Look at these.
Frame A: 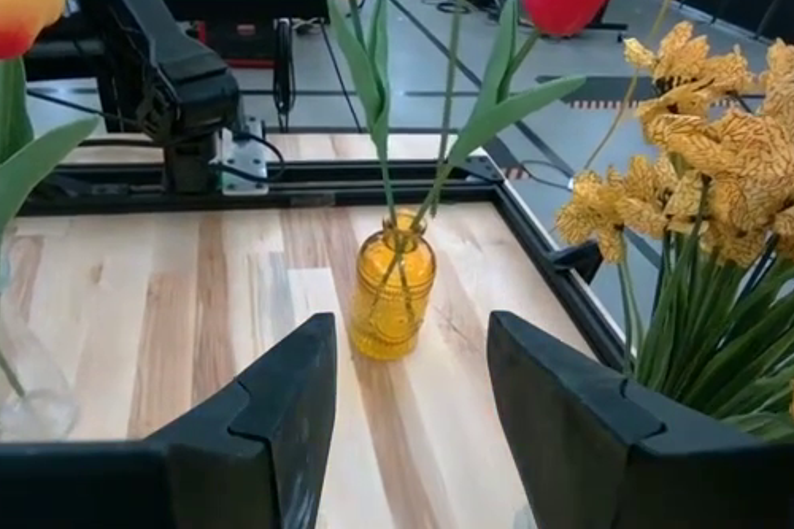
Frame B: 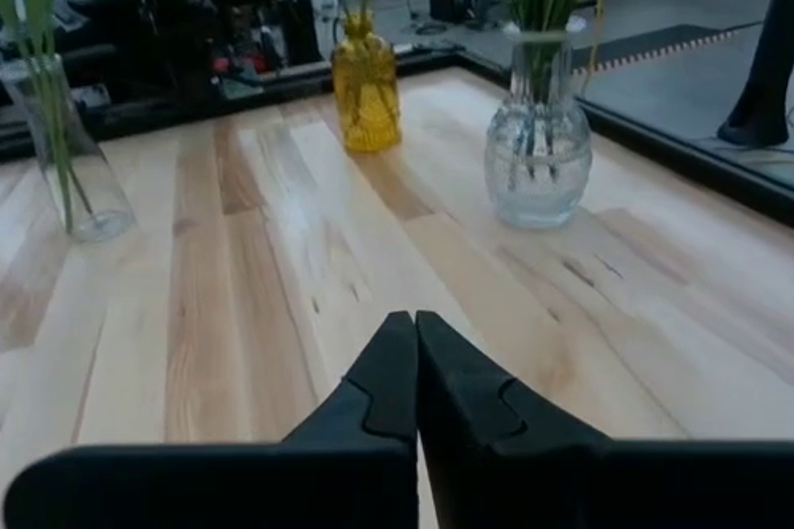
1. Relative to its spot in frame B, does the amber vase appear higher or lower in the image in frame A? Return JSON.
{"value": "lower"}
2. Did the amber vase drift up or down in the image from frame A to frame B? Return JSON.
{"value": "up"}
